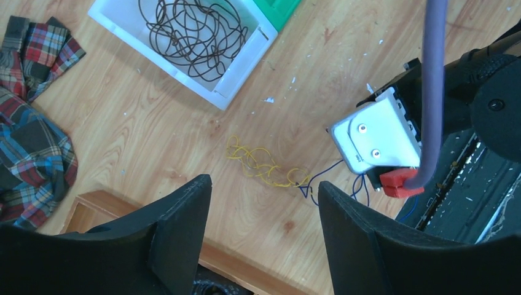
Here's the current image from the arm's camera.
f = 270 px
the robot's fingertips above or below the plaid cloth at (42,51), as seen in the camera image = below
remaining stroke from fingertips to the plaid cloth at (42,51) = 256 millimeters
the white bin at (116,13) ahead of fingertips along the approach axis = 238 millimeters
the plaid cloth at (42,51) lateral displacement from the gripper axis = 318 millimeters left
